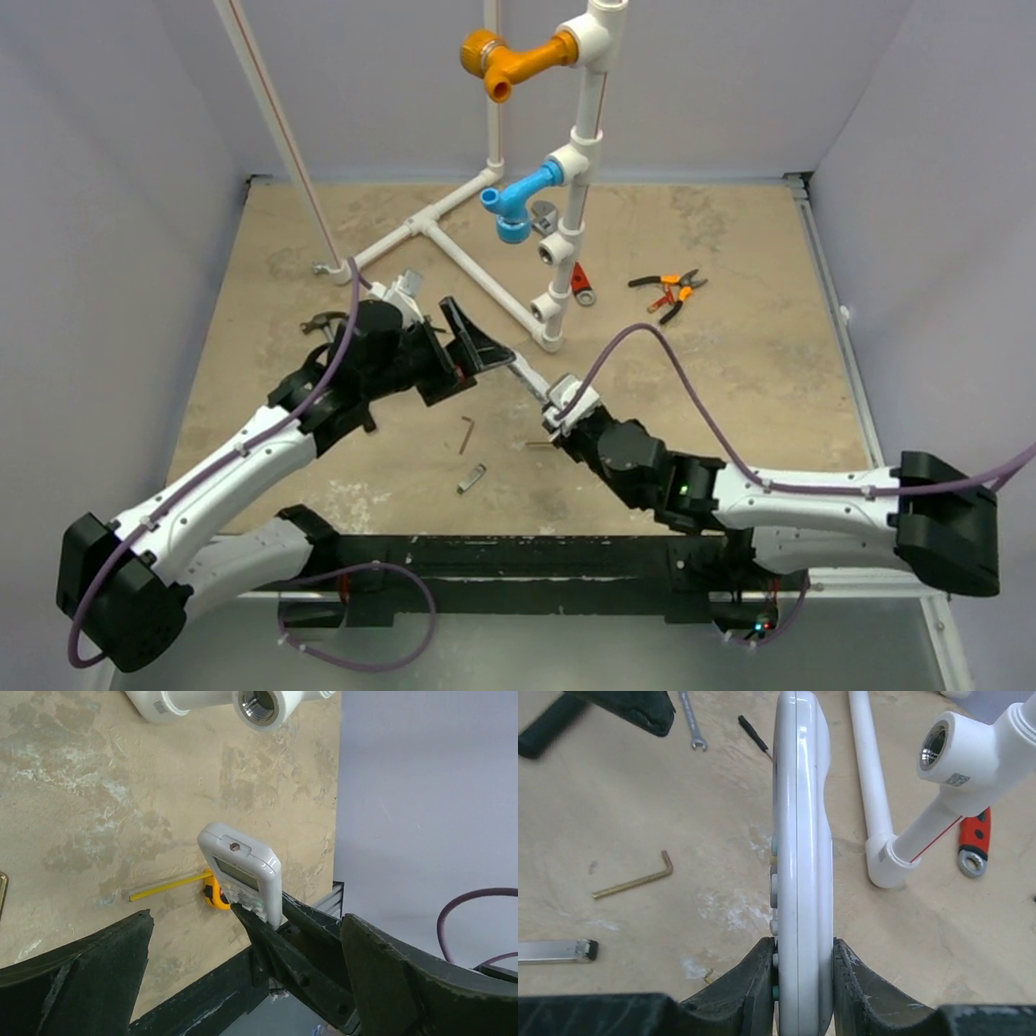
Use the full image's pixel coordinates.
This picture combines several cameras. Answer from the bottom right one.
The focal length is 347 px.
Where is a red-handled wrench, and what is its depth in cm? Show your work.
Location: (972, 841)
Endpoints: (957, 841), (989, 843)
Size in pixels = √((989 − 957)² + (843 − 841)²) = 32 px
Actual size ≈ 3.7 cm
Depth = focal length × actual size / size in pixels = 347 × 3.7 / 32 = 40.1 cm
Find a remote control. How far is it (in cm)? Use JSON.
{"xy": [803, 851], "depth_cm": 11.7}
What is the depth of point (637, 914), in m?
0.258
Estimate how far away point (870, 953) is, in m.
0.297
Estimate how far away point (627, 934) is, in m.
0.249
